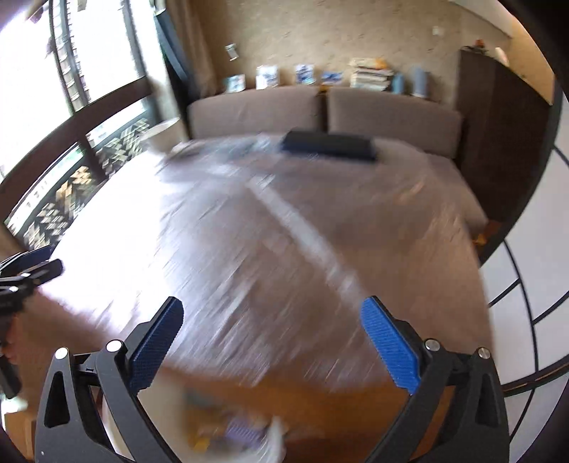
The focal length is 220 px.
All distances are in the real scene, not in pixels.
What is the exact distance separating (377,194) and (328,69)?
1.462m

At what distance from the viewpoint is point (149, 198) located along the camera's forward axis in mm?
324

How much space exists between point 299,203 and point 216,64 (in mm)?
1658

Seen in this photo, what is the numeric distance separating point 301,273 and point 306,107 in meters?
1.287

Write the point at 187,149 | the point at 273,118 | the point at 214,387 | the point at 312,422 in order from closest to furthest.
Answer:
the point at 312,422, the point at 214,387, the point at 187,149, the point at 273,118

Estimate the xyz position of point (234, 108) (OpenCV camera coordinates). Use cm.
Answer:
(-25.7, -87.5, 125.8)

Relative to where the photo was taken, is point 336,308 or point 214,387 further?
point 336,308

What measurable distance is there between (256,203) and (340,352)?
195mm

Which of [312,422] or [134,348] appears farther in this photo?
[312,422]

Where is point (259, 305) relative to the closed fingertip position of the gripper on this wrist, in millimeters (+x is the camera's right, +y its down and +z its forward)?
(-13, 21, 55)

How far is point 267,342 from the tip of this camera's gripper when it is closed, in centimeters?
5.6

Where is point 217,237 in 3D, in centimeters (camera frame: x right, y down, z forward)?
(-6.4, -0.3, 24.3)

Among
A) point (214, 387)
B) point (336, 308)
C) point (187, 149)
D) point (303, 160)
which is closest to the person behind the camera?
point (214, 387)

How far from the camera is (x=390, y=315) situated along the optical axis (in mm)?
85

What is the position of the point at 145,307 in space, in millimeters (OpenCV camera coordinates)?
(-133, 71, 193)

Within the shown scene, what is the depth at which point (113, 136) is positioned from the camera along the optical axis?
105.4cm

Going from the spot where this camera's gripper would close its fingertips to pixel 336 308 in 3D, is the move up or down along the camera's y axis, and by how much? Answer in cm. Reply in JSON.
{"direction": "down", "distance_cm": 2.1}

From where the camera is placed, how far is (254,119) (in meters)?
1.288

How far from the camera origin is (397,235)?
21.2 cm

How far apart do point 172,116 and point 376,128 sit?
1.416m

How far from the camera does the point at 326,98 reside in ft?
3.706

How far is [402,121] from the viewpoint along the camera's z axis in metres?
1.035

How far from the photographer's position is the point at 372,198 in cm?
25.4

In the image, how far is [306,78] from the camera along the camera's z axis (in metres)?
1.211

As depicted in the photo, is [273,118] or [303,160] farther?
[273,118]

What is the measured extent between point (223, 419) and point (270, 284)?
5.00 inches

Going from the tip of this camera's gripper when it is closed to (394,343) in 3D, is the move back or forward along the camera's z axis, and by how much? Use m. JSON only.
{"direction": "back", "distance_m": 0.057}
